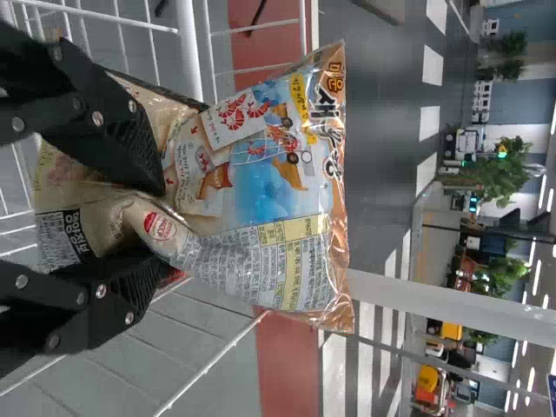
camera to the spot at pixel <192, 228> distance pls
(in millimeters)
Approximately 175 millimeters

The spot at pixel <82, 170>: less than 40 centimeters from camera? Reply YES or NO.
YES

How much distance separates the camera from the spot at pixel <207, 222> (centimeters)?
Approximately 17.4 centimeters

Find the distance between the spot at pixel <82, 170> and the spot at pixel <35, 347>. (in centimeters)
Approximately 8.1 centimeters

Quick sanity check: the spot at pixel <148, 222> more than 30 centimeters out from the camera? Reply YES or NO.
NO

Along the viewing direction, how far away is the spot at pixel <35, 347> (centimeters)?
Approximately 10.5 centimeters

